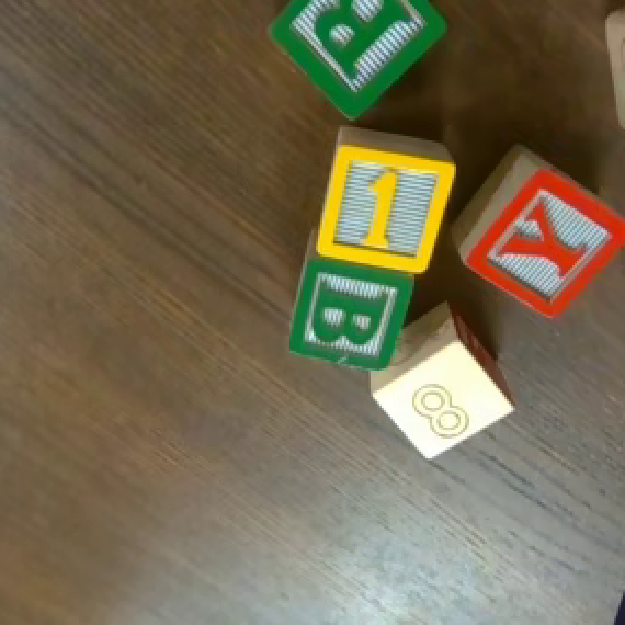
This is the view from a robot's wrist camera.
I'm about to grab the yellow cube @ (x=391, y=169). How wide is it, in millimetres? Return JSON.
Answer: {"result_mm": 31}
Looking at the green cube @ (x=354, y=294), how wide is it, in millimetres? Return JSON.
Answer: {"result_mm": 30}
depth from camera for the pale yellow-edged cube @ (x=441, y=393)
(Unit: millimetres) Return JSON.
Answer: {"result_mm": 207}
